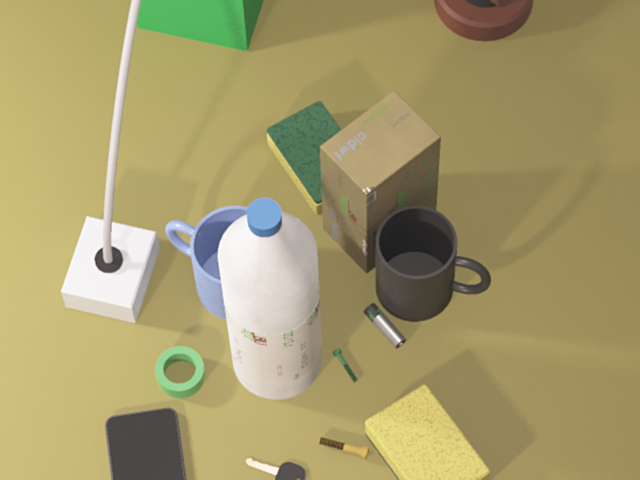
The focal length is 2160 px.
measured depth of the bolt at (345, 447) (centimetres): 206
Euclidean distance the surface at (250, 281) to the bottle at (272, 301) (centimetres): 3
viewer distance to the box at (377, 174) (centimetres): 201
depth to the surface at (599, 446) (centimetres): 207
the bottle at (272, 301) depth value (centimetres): 189
